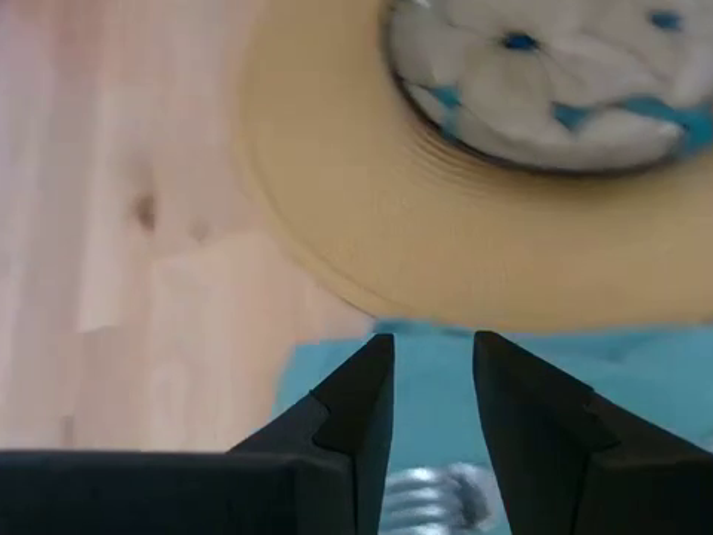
**Question:** In this image, which is closer: the surface at <495, 415> or the surface at <528, 176>?
**Answer:** The surface at <495, 415> is in front.

**Question:** Please report the distance between the lens and the surface at <427, 100>. In mm, please.
**Answer:** It's 265 millimeters away.

**Question:** Estimate the distance between the camera and the surface at <184, 278>. In mm, please.
**Answer:** About 282 millimeters.

**Question:** If I'm looking through this camera, how far away is the surface at <331, 339>, in mm?
**Answer:** Looks like 249 millimeters.

**Question:** Of the surface at <482, 240> and the surface at <27, 483>, which sits deeper in the scene?
**Answer:** The surface at <482, 240>.

**Question:** Between the surface at <331, 339> and the surface at <495, 415>, what's the distance, in mm?
**Answer:** Approximately 163 millimeters.

**Question:** How far do you reckon the surface at <27, 483> is from the surface at <482, 240>, in mm?
**Answer:** Somewhere around 232 millimeters.

